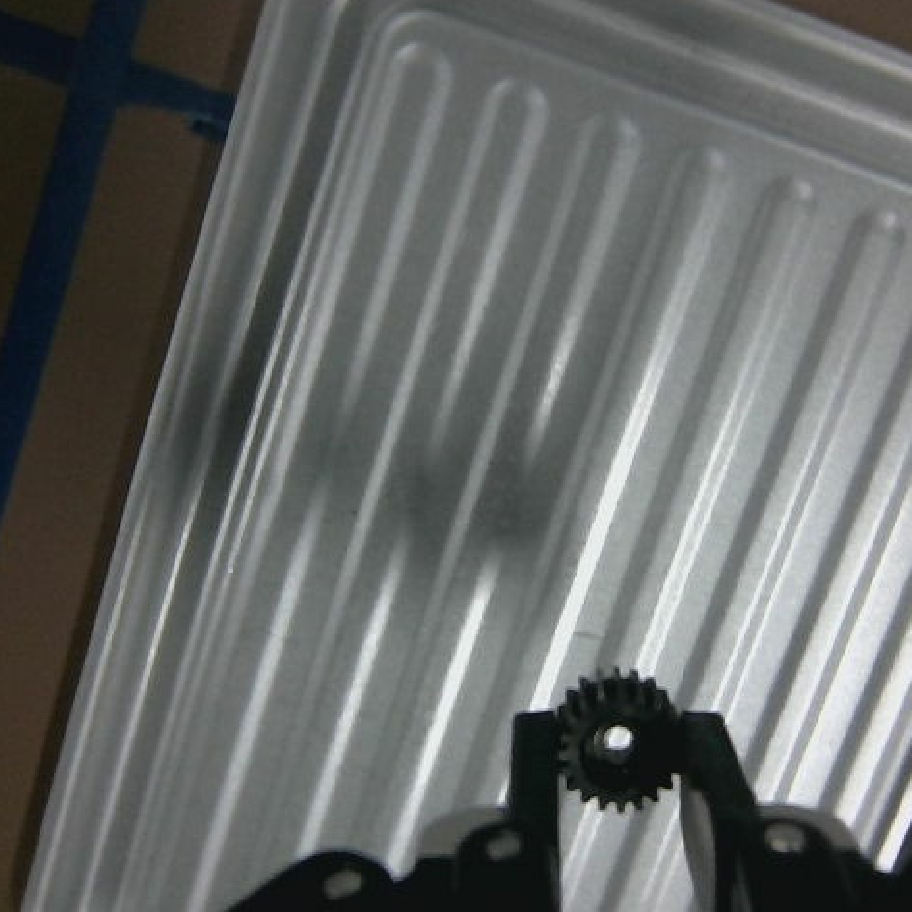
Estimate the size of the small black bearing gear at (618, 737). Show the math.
Real size ≈ 2.1 cm
Opposite edges: (613, 672), (624, 808)
Size in pixels = √((624 − 613)² + (808 − 672)²) = 136 px
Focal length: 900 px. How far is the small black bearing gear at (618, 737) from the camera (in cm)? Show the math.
Distance from the camera = focal length × real size / size in pixels = 900 × 2.1 / 136 = 13.9 cm
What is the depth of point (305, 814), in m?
0.206
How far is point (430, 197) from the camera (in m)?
0.186
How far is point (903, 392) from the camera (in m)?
0.195
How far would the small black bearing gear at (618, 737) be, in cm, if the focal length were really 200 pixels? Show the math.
Distance from the camera = focal length × real size / size in pixels = 200 × 2.1 / 136 = 3.1 cm
